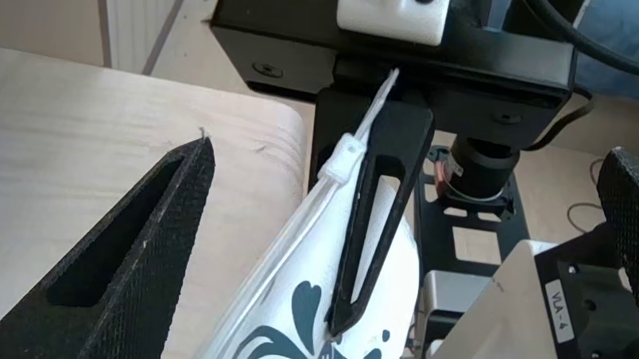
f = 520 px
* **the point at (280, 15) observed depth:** 173 mm.
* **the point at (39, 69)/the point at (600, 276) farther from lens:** The point at (39, 69).
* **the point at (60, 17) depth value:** 458 mm.
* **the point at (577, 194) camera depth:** 1755 mm.
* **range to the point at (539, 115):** 166 mm.
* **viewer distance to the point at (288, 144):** 470 mm.
